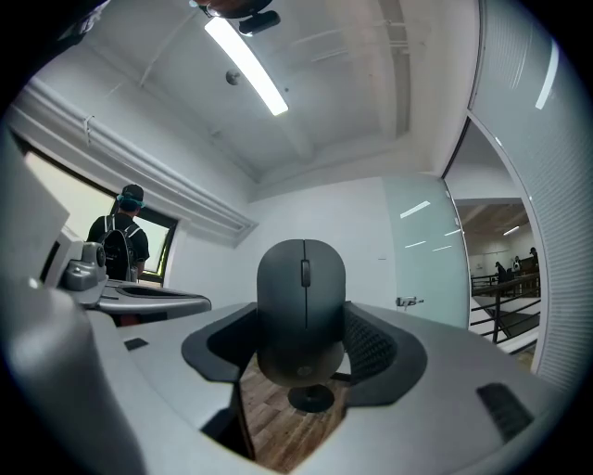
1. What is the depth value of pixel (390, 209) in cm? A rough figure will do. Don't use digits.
One hundred forty-four centimetres.
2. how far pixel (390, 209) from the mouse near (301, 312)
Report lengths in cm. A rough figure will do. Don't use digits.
One hundred seventy-five centimetres.
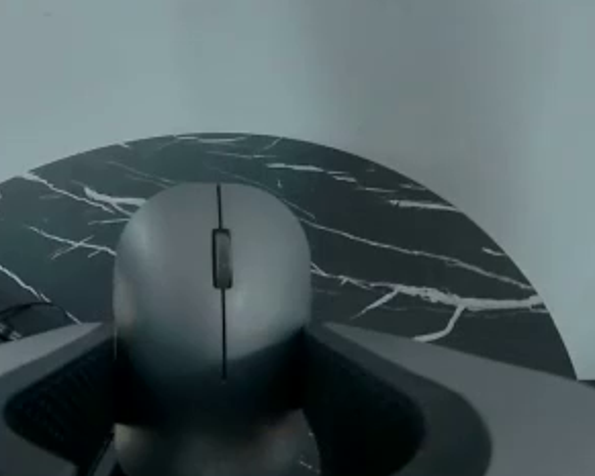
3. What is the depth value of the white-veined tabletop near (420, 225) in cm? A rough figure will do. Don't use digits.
Thirty-five centimetres.
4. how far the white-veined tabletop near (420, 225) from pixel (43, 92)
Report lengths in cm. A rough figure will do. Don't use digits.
Eighty-seven centimetres.
